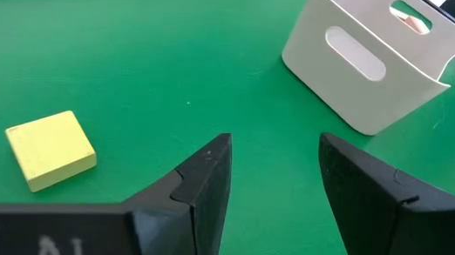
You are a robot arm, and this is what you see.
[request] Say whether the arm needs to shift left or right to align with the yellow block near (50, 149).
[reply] Left.
